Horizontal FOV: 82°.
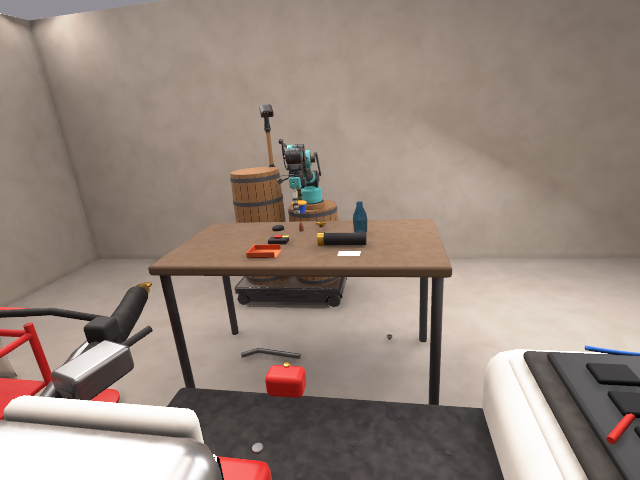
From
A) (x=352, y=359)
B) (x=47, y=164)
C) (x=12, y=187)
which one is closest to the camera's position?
(x=352, y=359)

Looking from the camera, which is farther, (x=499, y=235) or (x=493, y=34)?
(x=499, y=235)

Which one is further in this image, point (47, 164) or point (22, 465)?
point (47, 164)

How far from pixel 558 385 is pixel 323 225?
50.97 inches

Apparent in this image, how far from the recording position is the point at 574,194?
3130 mm

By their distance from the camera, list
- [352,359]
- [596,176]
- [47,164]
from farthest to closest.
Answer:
[47,164], [596,176], [352,359]

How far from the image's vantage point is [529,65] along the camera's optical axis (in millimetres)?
2879

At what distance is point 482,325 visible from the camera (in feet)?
7.951

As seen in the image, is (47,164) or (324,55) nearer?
(324,55)

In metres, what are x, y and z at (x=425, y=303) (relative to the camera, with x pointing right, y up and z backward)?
(0.629, -0.379, -2.209)

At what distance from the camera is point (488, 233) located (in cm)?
336.3

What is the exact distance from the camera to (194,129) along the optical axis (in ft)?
11.548

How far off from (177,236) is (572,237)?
379.5cm

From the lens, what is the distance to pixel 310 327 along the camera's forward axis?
2.552 meters

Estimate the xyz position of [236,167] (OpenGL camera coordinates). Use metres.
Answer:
(-0.805, 0.699, -3.573)

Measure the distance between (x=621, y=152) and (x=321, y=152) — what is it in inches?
95.99

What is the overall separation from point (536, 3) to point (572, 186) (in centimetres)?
144.9

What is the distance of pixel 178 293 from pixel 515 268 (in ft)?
9.588

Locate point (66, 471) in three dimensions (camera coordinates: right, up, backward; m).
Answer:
(-0.342, -0.312, -0.500)

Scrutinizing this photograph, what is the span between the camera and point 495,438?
1.324 metres

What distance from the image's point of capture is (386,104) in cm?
315.2

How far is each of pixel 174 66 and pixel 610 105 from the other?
364.2cm

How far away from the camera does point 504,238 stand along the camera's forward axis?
335.3 centimetres
